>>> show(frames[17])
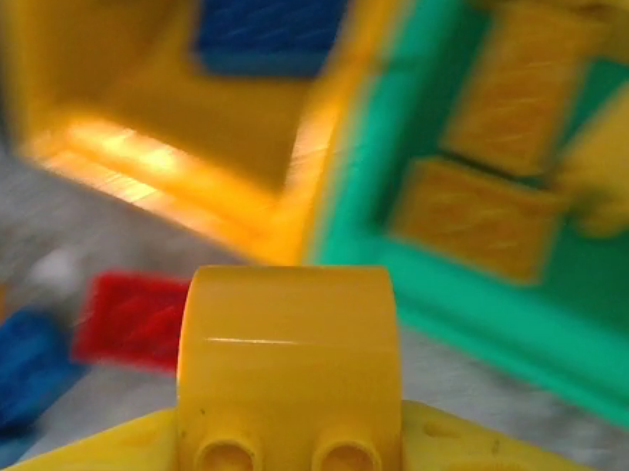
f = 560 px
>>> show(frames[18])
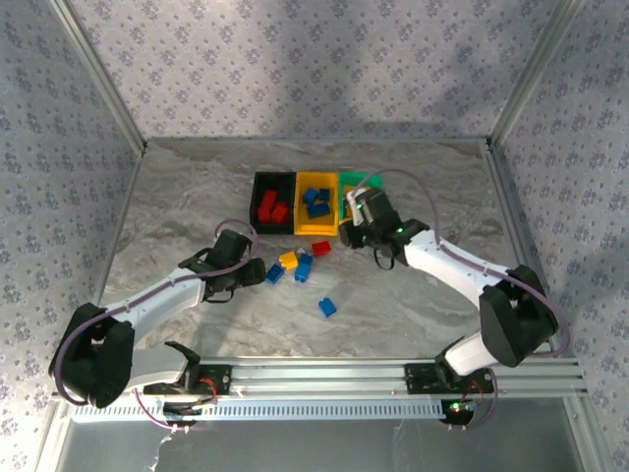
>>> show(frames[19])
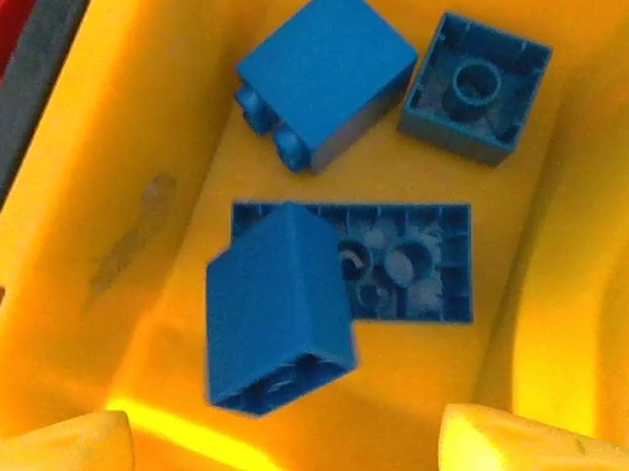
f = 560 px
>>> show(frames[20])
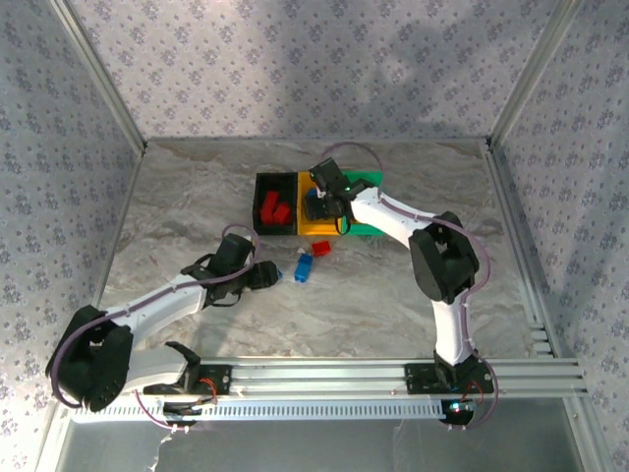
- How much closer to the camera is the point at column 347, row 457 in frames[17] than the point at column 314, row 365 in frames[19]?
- 0.05m
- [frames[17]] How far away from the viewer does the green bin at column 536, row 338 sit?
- approx. 0.17m
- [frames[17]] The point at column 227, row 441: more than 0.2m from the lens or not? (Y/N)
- N
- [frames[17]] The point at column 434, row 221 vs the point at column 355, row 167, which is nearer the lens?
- the point at column 355, row 167
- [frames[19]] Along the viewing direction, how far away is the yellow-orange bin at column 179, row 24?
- approx. 0.12m
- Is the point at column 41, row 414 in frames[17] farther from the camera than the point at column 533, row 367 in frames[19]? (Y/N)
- Y
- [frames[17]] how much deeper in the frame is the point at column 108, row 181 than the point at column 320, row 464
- approx. 0.12m
